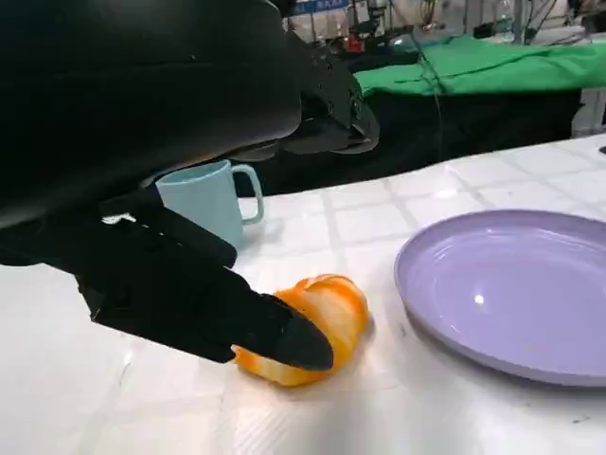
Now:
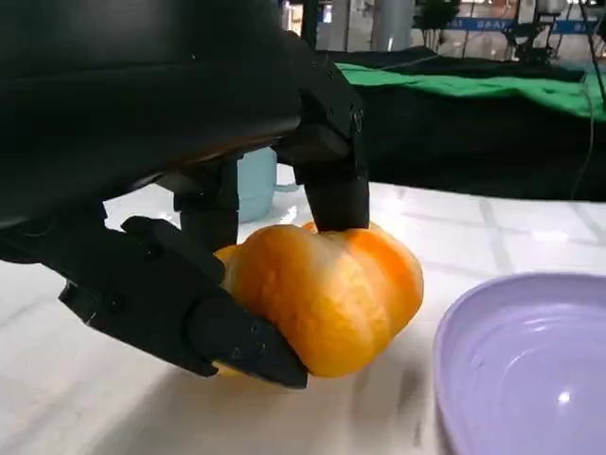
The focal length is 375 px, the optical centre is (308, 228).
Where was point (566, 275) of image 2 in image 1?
[447, 220]
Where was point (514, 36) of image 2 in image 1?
[359, 33]
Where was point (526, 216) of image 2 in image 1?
[415, 184]
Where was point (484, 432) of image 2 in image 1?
[432, 316]
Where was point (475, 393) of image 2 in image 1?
[422, 301]
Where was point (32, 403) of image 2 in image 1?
[186, 406]
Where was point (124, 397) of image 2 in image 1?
[238, 381]
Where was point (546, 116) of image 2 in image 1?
[404, 100]
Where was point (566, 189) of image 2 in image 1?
[434, 149]
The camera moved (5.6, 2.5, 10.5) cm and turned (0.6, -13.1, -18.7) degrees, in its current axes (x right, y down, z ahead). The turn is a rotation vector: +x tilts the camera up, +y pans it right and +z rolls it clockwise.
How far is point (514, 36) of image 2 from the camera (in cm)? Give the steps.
Same point in image 1: (359, 33)
Lens distortion: small
With the camera's turn undone = (359, 33) rotated by (-0.6, 13.1, 18.7) degrees = (515, 66)
Parallax in y = 66 - 36 = 30 px
Pixels from centre = 66 - 228 = -162 px
Depth = (focal length * move down - pixels from centre * move ahead) / parallax = (375 * 2.5 - (-162) * 10.5) / 30 = (937.5 - (-1701)) / 30 = 2638.5 / 30 = 88.0 cm
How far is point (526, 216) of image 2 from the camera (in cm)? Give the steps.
Same point in image 1: (415, 184)
Lens distortion: small
With the camera's turn undone = (415, 184) rotated by (-0.6, 13.1, 18.7) degrees = (524, 239)
Parallax in y = 239 - 216 = 23 px
Pixels from centre = 239 - 228 = 11 px
Depth = (focal length * move down - pixels from centre * move ahead) / parallax = (375 * 2.5 - 11 * 10.5) / 23 = (937.5 - 115.5) / 23 = 822 / 23 = 35.7 cm
